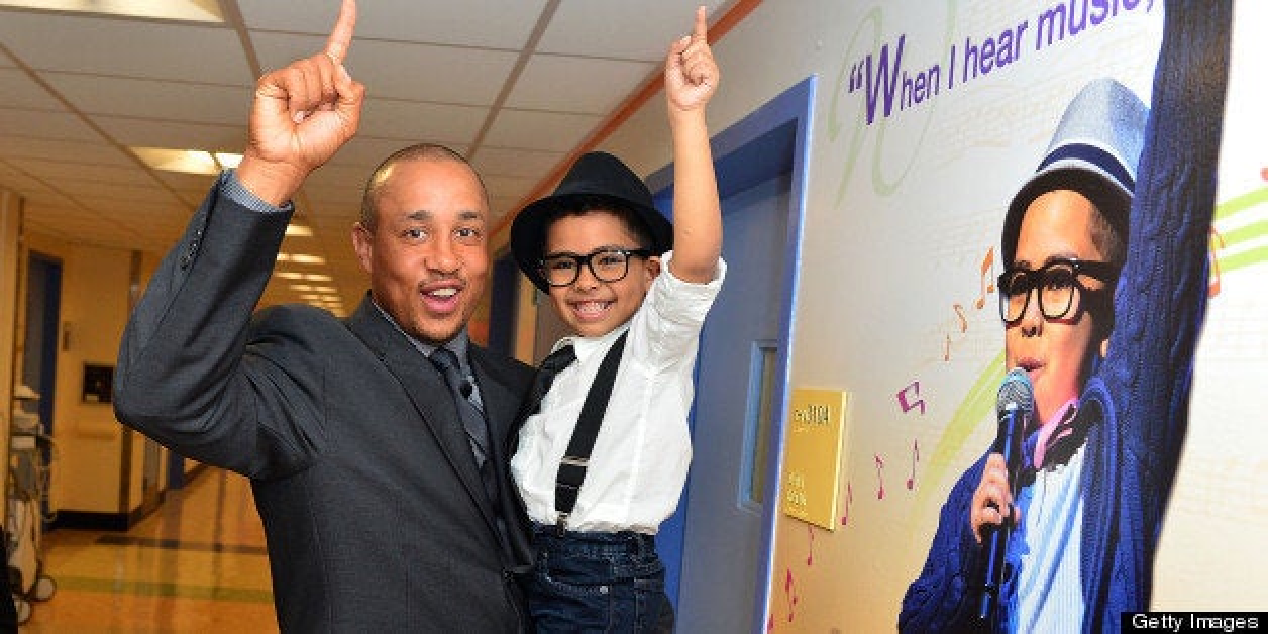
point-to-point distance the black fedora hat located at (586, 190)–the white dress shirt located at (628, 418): 0.4 metres.
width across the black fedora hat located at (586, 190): 0.2 metres.
